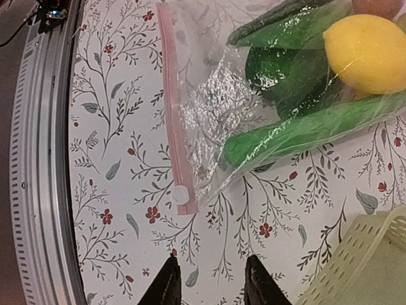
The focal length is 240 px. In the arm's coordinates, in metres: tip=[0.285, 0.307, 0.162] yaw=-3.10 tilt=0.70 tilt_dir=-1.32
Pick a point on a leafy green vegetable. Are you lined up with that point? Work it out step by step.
Leafy green vegetable: at (300, 133)
Spot straight below the gripper: (236, 227)
Error right in the picture ≈ 0.059 m
Error up in the picture ≈ 0.079 m
Picture right, in the arm's axes = (cos(yaw), sin(yaw)) = (cos(-3.10), sin(-3.10)) = (-0.999, -0.042)
Picture up, in the arm's axes = (-sin(yaw), cos(yaw)) = (0.042, -0.999)
Move = error right × picture right + error up × picture up = 0.059 × (-0.999, -0.042) + 0.079 × (0.042, -0.999) = (-0.056, -0.081) m
Target = tip + move = (0.285, 0.307) + (-0.056, -0.081) = (0.229, 0.226) m
Length of the move = √((-0.056)² + (-0.081)²) = 0.098 m
Lined up (within 0.02 m)? 0.098 ≥ 0.02, so no
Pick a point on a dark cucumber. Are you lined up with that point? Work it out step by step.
Dark cucumber: at (292, 5)
Spot straight below the gripper: (236, 227)
Error right in the picture ≈ 0.076 m
Error up in the picture ≈ 0.215 m
Picture right, in the arm's axes = (cos(yaw), sin(yaw)) = (cos(-3.10), sin(-3.10)) = (-0.999, -0.042)
Picture up, in the arm's axes = (-sin(yaw), cos(yaw)) = (0.042, -0.999)
Move = error right × picture right + error up × picture up = 0.076 × (-0.999, -0.042) + 0.215 × (0.042, -0.999) = (-0.067, -0.218) m
Target = tip + move = (0.285, 0.307) + (-0.067, -0.218) = (0.218, 0.089) m
Length of the move = √((-0.067)² + (-0.218)²) = 0.228 m
Lined up (within 0.02 m)? 0.228 ≥ 0.02, so no
